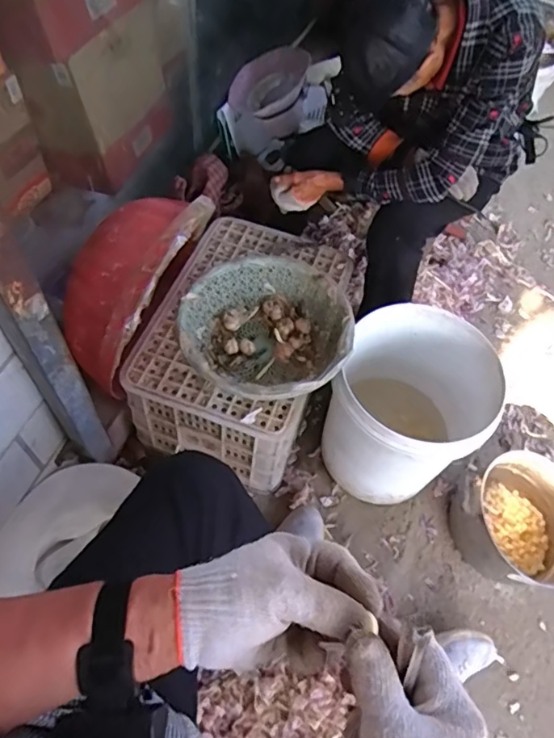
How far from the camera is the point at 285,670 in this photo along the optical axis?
1075mm

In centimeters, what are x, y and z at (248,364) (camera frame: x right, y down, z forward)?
(-6.1, -1.0, 112.5)

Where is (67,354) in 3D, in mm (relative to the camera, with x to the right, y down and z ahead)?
(-357, -24, 894)

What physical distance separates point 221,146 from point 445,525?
142.0 cm

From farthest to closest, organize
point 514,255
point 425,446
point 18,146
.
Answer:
point 514,255 → point 18,146 → point 425,446

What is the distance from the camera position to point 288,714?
1.029 meters

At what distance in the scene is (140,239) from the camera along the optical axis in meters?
1.256

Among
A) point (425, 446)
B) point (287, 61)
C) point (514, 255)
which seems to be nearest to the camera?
point (425, 446)

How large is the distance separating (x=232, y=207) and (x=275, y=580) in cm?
144.9

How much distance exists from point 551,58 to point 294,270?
1.439m

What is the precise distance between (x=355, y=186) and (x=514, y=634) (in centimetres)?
113.3

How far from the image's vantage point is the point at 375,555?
1.250m

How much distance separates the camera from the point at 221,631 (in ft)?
1.167

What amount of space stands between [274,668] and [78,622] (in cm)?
85.6

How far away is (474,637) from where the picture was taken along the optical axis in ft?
3.690

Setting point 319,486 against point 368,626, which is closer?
point 368,626

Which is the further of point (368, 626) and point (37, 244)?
point (37, 244)

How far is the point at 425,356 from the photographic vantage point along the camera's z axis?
1.213 metres

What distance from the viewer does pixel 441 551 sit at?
4.283ft

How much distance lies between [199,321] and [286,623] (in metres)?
0.839

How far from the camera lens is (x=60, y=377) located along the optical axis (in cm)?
88.7

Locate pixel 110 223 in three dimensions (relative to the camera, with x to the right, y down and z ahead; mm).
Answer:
(-372, -325, 1172)

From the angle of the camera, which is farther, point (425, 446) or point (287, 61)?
point (287, 61)
